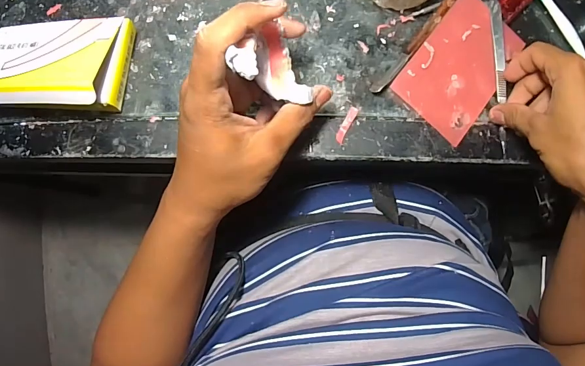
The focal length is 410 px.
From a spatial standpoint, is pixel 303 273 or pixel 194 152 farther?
pixel 303 273

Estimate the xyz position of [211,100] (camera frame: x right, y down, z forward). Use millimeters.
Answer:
(-48, -49, 233)

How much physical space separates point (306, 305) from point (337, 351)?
0.151 feet

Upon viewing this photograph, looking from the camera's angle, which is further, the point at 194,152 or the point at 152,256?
the point at 152,256

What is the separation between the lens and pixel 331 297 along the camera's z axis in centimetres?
29.5

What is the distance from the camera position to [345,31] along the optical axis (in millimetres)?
329

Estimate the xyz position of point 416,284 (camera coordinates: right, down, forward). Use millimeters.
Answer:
(95, 77, 292)

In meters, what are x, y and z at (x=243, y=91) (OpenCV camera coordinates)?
(-0.035, -0.066, 0.288)

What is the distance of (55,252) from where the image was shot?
3.442 feet

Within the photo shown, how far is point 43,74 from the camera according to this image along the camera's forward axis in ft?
0.92

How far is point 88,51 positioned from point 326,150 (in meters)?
0.21

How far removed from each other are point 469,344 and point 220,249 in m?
0.25

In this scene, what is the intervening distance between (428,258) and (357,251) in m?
0.06

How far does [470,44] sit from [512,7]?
0.227ft

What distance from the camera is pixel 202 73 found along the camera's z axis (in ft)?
0.72

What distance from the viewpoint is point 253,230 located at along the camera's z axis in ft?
1.27

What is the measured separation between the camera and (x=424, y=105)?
1.041ft

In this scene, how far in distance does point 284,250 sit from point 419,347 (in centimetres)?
14.0

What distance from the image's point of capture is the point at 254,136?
0.851 feet

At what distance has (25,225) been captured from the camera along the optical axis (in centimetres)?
104.2
